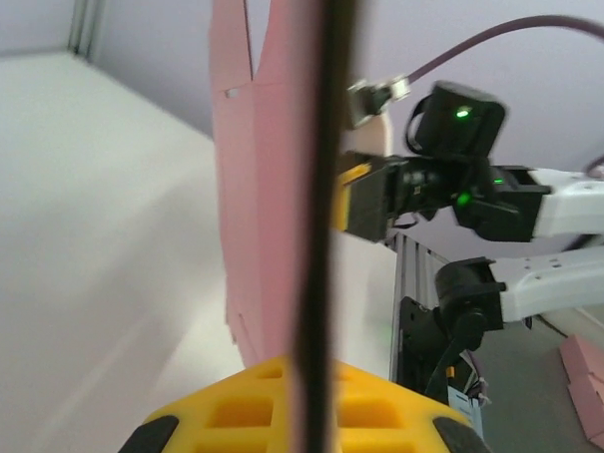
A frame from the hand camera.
Q: Is point x=181, y=346 more distant from the camera than 70 cm? Return a boolean.
A: False
Q: What's the depth of point x=27, y=341 in this frame? In cm, please. Leave out the unit.
A: 31
Q: What distance is point x=401, y=153 from the camera at? In cm, please. Leave out the unit.
A: 70
Q: Is point x=460, y=114 more than 10 cm from where the picture was taken? Return a boolean.
A: True
Q: Quick one: how much further out is point x=412, y=230 than point x=551, y=28? In cm, please. Leave out the unit.
A: 23
Q: What distance separates point x=203, y=281 from the camera? In cm, please. Leave out the unit.
A: 44
